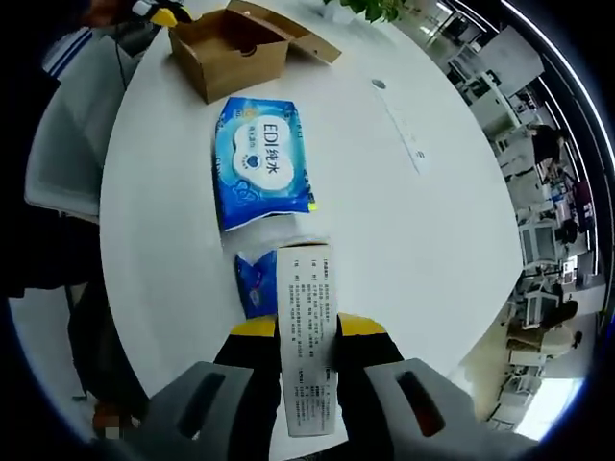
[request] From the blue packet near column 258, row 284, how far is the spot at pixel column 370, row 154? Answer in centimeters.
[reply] Somewhere around 27.5 cm.
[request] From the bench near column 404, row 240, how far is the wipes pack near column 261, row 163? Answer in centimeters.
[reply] Somewhere around 24.3 cm.
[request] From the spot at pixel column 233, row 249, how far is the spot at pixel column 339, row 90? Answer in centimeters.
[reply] Somewhere around 36.1 cm.
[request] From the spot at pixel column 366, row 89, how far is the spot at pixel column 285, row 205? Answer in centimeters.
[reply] Somewhere around 35.7 cm.
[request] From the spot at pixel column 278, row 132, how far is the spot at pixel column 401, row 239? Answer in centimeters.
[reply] Somewhere around 24.5 cm.
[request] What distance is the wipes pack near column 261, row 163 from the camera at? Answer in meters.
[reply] Roughly 0.228 m.
